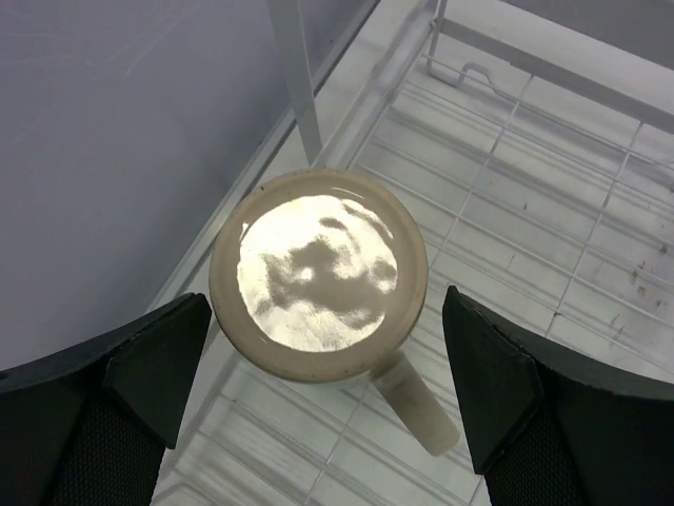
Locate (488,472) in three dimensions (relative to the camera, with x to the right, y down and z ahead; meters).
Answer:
(0.036, 0.054, 0.101)

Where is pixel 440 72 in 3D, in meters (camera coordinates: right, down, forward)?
(0.086, -0.163, 0.362)

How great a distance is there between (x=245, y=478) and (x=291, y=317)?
0.214 meters

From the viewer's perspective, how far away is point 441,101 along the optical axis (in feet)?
1.169

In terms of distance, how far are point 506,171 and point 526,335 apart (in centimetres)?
26.7

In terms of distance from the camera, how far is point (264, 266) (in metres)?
0.139

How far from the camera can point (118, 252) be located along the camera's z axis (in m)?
0.298

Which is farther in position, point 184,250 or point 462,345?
point 184,250

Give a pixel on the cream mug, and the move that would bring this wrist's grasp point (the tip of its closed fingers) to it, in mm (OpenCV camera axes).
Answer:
[316, 265], offset (-1, -21, -10)

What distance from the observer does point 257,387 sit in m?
0.306

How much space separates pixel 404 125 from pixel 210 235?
0.625 feet

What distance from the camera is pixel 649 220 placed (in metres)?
0.317

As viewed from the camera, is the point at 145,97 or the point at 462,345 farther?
the point at 145,97

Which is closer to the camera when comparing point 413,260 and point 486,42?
point 413,260

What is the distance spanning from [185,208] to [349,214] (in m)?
0.244

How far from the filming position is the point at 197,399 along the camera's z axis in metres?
0.306

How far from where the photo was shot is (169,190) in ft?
1.030

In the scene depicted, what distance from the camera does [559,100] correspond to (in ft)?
1.140
